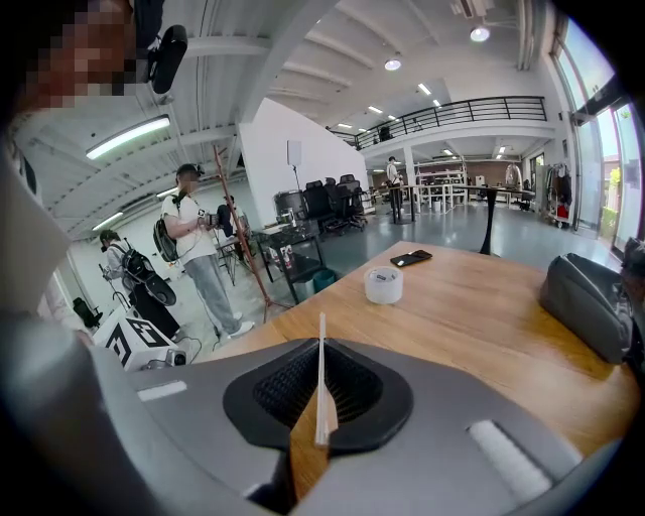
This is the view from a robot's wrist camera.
**From the camera, how far is the spot at pixel (x=387, y=217)?
A) 3.6 m
B) 7.1 m
C) 0.9 m
D) 1.8 m**
A

**How far off is the spot at pixel (x=278, y=293) from whoever took this picture?
A) 2.0 m
B) 1.2 m**
A

**From the camera's point of view, is the spot at pixel (x=270, y=147) more than 5 m away?
A) Yes
B) No**
B

**Nearer to camera: the spot at pixel (x=310, y=133), or the spot at pixel (x=234, y=343)?
A) the spot at pixel (x=310, y=133)
B) the spot at pixel (x=234, y=343)**
B

